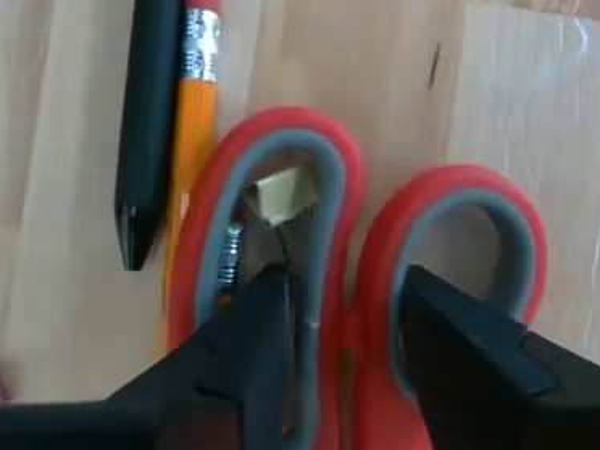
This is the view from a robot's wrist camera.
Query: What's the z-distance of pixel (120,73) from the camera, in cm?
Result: 11 centimetres.
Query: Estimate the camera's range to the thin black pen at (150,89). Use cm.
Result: 10 centimetres.
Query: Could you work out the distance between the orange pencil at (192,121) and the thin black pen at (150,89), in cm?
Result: 1 centimetre.
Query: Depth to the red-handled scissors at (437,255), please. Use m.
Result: 0.11 metres.
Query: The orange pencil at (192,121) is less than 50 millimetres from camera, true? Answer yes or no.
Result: No.
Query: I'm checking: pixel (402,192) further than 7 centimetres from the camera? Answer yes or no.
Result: Yes.
